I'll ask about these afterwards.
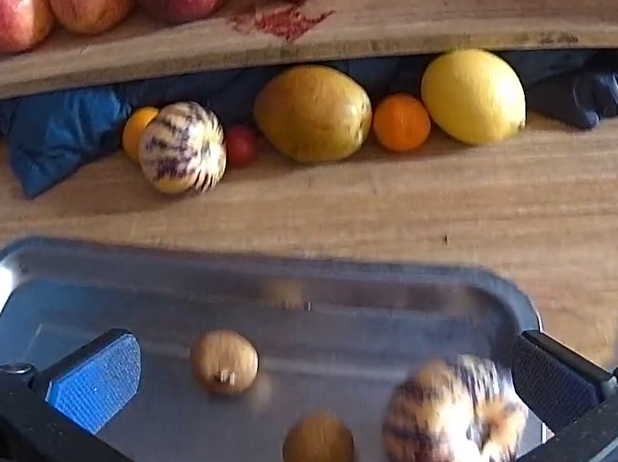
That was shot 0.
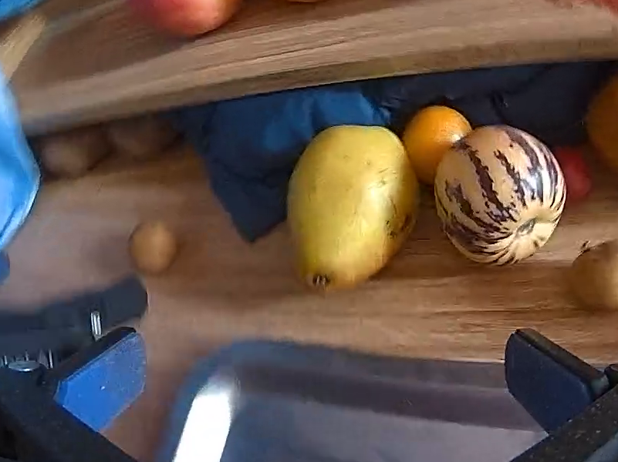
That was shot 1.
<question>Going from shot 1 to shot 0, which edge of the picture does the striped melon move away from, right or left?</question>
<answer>right</answer>
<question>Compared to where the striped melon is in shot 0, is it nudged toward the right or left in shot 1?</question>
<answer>right</answer>
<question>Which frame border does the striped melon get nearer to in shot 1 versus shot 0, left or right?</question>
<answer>right</answer>
